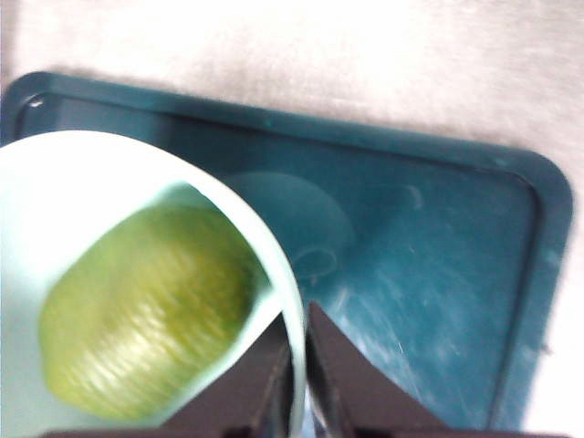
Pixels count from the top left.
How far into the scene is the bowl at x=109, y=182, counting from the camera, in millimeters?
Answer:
122 mm
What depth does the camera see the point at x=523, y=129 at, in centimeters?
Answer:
16.9 cm
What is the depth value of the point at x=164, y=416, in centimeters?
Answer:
12.8 cm
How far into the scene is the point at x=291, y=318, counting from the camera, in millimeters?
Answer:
102 mm
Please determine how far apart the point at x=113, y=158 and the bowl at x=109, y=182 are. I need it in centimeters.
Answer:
1.4 cm
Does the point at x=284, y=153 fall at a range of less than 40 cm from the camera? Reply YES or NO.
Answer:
YES
